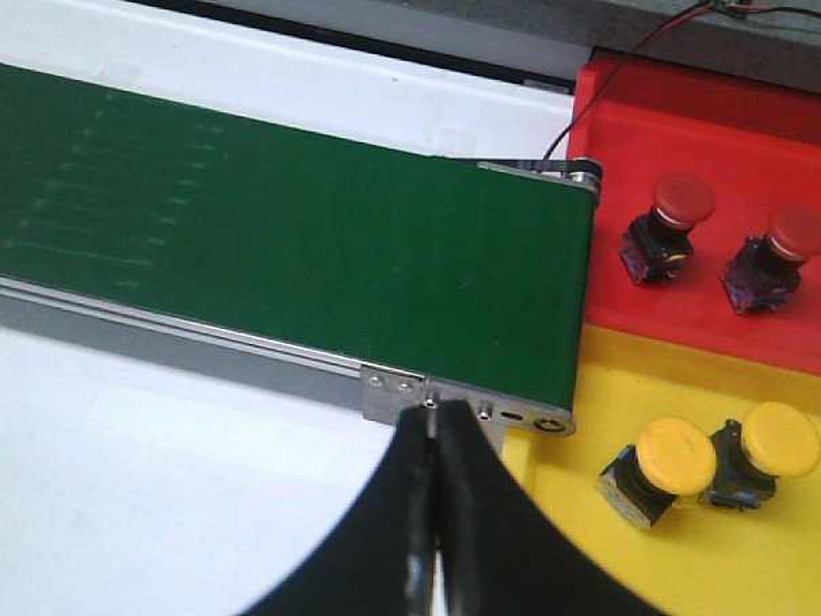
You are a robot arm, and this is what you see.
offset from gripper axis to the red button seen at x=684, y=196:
right: 15 centimeters, then down: 3 centimeters
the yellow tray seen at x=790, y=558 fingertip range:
34 centimeters
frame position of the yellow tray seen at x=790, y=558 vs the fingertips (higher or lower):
lower
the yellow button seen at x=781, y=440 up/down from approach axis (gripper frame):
down: 12 centimeters
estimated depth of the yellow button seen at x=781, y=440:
33 centimeters
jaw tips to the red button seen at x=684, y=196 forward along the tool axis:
30 centimeters
